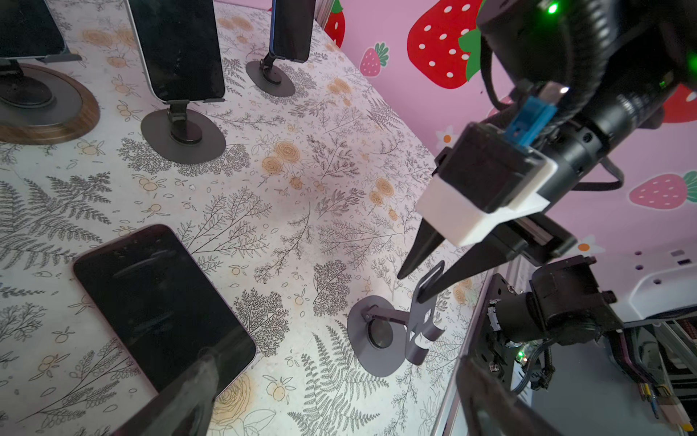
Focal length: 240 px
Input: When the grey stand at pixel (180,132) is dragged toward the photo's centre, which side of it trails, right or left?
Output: Left.
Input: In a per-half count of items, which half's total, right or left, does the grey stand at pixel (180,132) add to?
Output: Left.
